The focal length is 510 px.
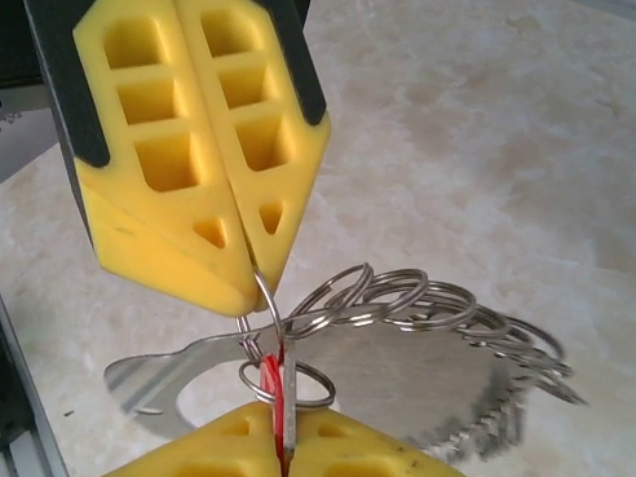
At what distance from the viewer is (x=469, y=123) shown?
52.6 centimetres

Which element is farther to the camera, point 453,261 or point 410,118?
point 410,118

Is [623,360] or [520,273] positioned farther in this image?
[520,273]

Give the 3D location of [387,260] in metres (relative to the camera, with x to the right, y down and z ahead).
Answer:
(0.061, 0.020, 0.461)

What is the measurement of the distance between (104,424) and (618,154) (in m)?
0.515

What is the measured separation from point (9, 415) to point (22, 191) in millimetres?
316

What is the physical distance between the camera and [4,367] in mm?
486

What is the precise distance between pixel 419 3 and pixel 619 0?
0.220 metres

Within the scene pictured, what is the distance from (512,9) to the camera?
606mm

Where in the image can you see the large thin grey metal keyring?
(437, 371)

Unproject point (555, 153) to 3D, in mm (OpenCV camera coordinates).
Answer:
(218, -79, 482)

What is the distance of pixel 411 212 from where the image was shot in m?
0.483

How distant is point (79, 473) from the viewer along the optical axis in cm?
41.5

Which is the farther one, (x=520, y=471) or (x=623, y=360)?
(x=623, y=360)

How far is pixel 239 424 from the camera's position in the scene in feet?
0.269

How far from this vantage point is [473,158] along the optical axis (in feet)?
1.645

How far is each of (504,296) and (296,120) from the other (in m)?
0.358

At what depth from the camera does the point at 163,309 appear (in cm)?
48.9
